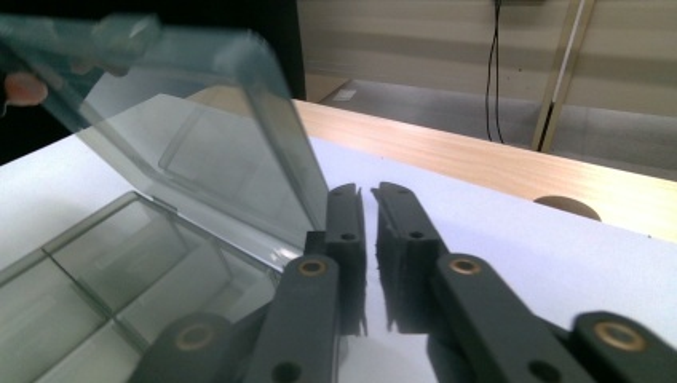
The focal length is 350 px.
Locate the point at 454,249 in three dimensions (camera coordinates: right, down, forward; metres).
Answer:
(0.078, 0.039, 0.232)

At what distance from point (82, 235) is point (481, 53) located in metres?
1.343

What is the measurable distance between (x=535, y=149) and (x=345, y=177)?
1336mm

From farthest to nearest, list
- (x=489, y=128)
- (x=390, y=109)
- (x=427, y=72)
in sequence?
(x=390, y=109) > (x=489, y=128) > (x=427, y=72)

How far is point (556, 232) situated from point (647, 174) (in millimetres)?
1408

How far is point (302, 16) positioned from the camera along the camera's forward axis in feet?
5.008

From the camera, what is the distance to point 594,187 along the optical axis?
0.295m

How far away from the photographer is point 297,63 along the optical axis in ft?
4.174

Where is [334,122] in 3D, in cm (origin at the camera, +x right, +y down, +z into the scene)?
(-0.4, -8.7, 43.7)

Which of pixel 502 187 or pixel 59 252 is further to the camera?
pixel 502 187

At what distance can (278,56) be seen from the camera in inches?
47.23

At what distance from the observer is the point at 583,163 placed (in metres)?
0.321

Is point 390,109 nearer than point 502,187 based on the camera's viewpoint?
No

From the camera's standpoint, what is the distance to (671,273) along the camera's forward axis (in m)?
0.200

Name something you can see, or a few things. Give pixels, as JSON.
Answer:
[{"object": "lid", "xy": [198, 144]}]

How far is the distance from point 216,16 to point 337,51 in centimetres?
66.7

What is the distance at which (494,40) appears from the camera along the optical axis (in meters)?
1.203

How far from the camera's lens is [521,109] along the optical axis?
1414 mm
